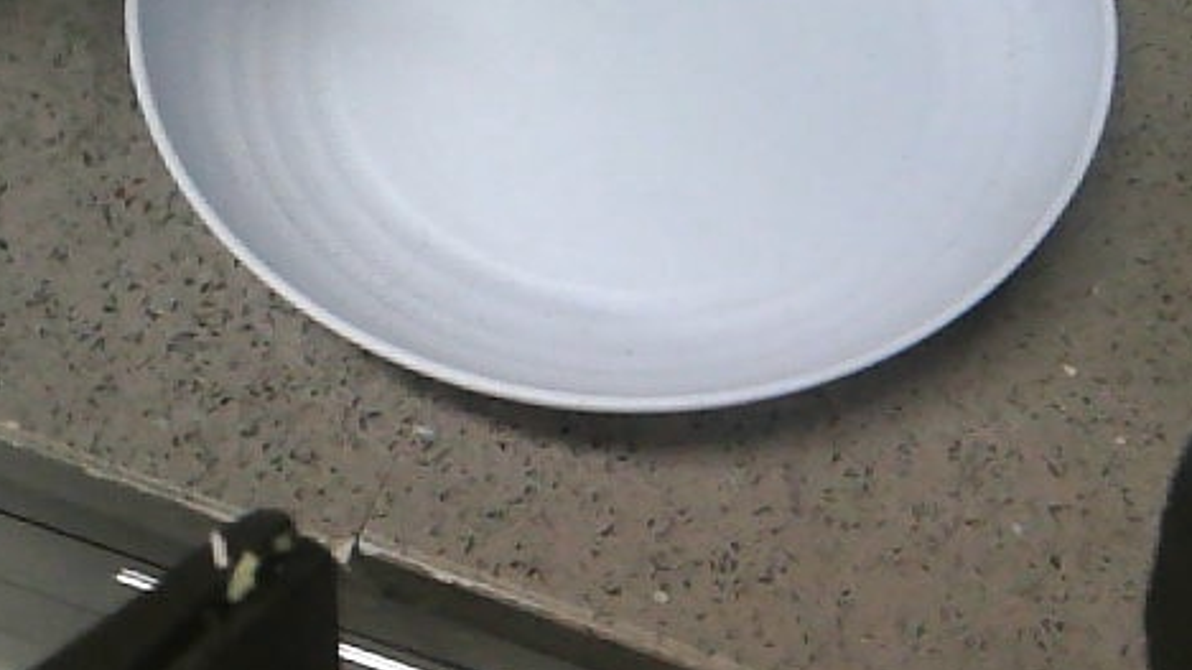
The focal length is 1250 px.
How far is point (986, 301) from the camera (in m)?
0.29
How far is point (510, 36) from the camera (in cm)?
31.5
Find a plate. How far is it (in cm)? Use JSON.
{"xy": [625, 34], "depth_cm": 31.8}
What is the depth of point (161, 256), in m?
0.28
